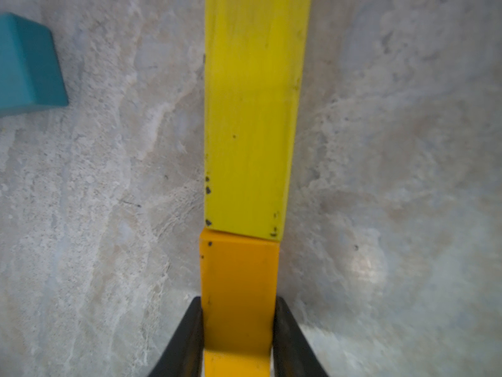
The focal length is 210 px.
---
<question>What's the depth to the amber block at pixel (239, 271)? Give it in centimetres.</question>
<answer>7.5 cm.</answer>
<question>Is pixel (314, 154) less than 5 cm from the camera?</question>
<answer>No.</answer>
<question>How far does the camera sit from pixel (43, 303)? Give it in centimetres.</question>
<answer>13.1 cm.</answer>
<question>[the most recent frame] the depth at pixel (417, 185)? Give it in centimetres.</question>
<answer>7.5 cm.</answer>
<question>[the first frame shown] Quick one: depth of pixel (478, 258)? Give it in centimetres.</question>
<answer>7.7 cm.</answer>
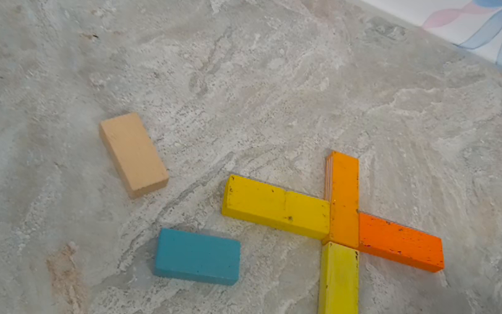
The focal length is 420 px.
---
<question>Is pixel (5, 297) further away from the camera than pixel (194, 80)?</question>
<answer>No.</answer>
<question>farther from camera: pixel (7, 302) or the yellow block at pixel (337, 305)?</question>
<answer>The yellow block at pixel (337, 305).</answer>
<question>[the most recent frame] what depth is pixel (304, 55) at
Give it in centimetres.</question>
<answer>45.2 cm.</answer>
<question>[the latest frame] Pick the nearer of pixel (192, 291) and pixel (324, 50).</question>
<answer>Pixel (192, 291).</answer>
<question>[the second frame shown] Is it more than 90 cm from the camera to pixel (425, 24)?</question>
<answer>No.</answer>
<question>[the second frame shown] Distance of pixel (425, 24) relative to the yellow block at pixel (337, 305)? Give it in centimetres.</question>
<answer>43.2 cm.</answer>
